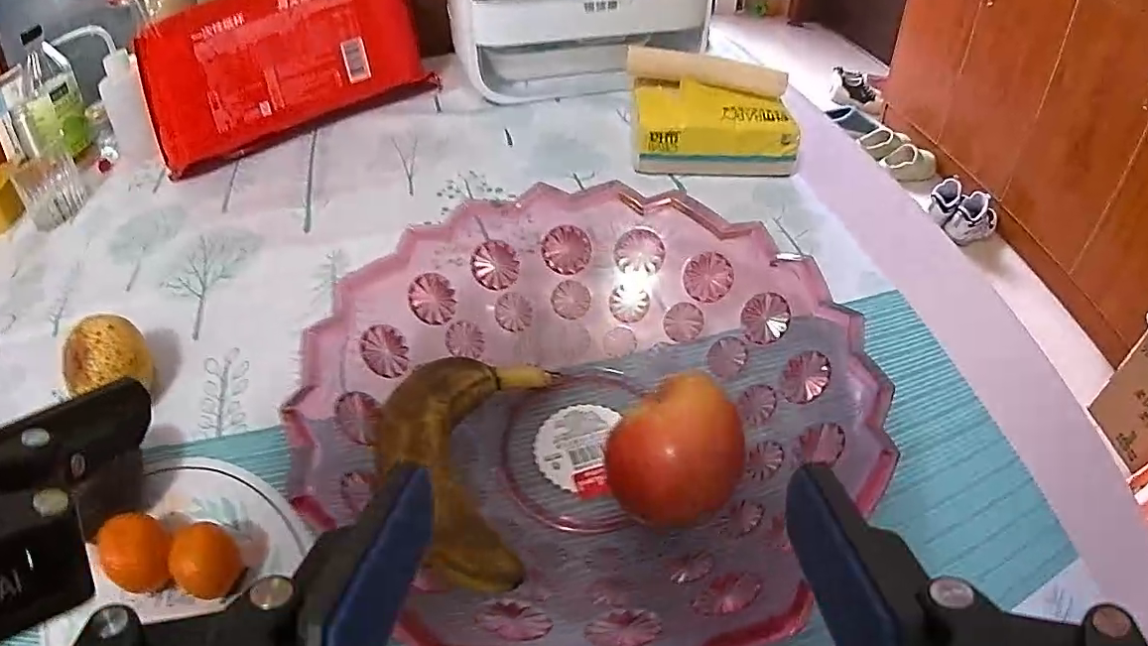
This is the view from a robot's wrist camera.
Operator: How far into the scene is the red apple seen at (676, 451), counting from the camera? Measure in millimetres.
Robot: It's 240 millimetres away.
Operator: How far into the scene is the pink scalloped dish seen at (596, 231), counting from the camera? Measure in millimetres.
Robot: It's 359 millimetres away.
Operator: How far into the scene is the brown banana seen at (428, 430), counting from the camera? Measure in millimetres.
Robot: It's 249 millimetres away.
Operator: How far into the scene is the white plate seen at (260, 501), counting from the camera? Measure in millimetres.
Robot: It's 277 millimetres away.
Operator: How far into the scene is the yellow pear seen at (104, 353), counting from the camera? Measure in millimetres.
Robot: It's 275 millimetres away.
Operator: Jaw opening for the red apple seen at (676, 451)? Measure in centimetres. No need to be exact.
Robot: I'd put it at 6 centimetres.
